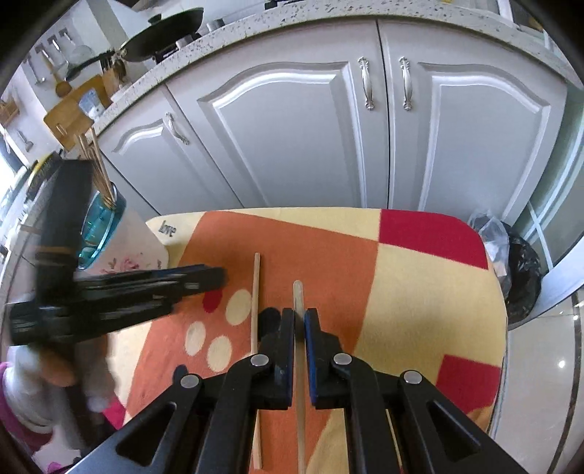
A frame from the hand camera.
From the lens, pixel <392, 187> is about 0.503 metres away.
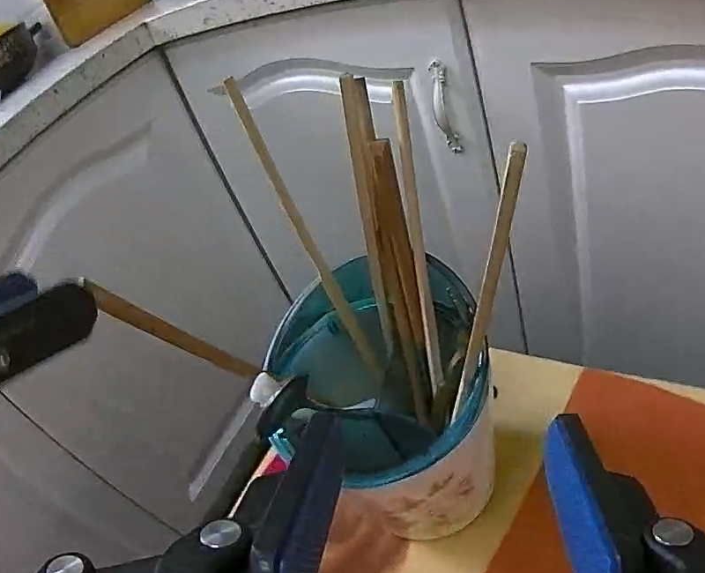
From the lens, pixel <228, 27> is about 0.601 metres away.
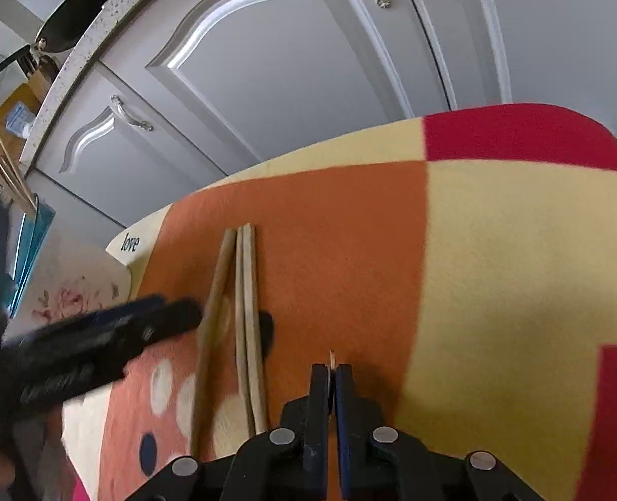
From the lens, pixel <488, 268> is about 0.121 metres away.
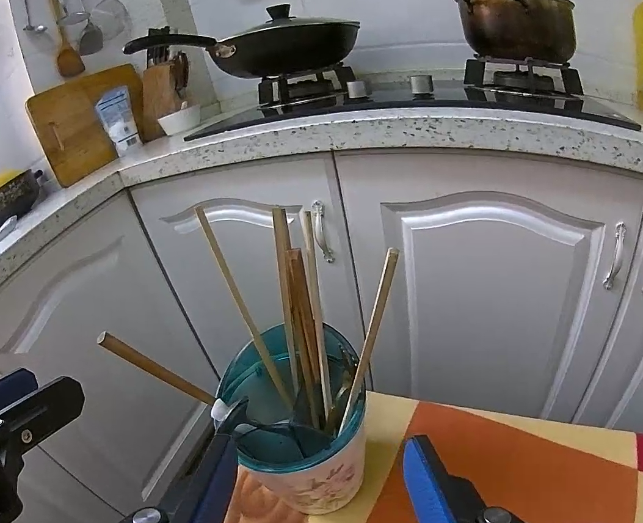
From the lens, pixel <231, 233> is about 0.679 metres away.
